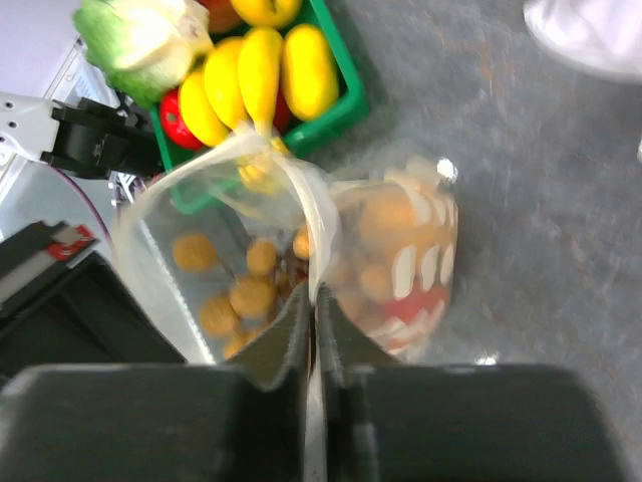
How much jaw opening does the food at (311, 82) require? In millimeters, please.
50

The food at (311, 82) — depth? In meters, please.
0.349

